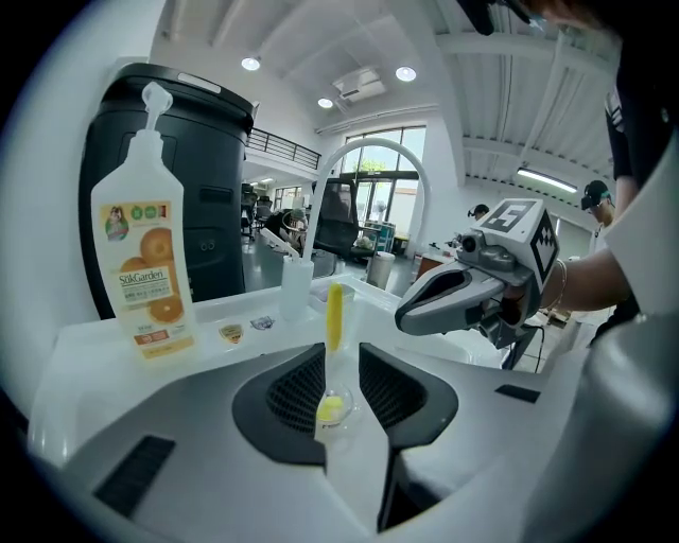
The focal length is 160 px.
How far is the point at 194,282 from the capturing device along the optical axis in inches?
15.75

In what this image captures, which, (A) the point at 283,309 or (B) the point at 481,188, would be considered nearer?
(A) the point at 283,309

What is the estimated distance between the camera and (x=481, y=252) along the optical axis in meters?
0.14

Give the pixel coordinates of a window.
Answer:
(375, 165)

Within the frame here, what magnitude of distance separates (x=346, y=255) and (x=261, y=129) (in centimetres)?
561.4

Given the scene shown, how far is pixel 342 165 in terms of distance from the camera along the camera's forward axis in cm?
572.5

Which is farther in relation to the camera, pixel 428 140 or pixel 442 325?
pixel 428 140

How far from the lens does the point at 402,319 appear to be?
13.8cm

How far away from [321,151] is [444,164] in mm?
4789

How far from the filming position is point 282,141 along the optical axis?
4.52m

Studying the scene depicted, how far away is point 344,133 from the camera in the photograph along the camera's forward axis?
5170 millimetres

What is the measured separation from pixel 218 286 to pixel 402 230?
5157 mm

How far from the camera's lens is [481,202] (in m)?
3.17

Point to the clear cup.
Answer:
[332,398]

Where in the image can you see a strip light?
(546, 178)

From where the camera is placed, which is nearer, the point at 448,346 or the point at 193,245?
the point at 448,346

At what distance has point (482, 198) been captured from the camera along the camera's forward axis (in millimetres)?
3135

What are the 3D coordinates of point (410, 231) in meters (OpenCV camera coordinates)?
(2.032, -1.049, 4.432)

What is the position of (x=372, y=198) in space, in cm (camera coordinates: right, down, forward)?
(113.0, -242.1, 533.4)

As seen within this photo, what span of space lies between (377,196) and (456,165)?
9.616 ft
